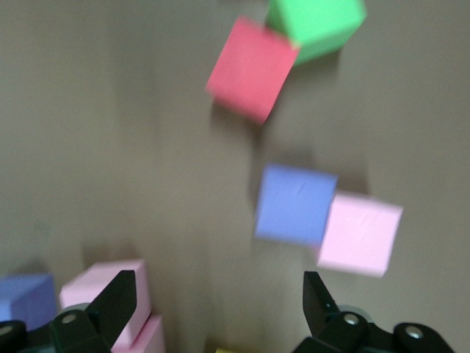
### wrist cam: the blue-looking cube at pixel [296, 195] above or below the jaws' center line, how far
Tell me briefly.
I'd say 0.041 metres up.

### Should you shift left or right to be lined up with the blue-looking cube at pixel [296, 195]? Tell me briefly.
It's right for the blue-looking cube at pixel [296, 195].

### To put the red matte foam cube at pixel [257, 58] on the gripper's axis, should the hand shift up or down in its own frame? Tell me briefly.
Move up.

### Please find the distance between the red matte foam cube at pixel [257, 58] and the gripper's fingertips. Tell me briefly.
Estimated at 0.183 metres.

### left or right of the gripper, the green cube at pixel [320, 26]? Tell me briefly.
The answer is right.

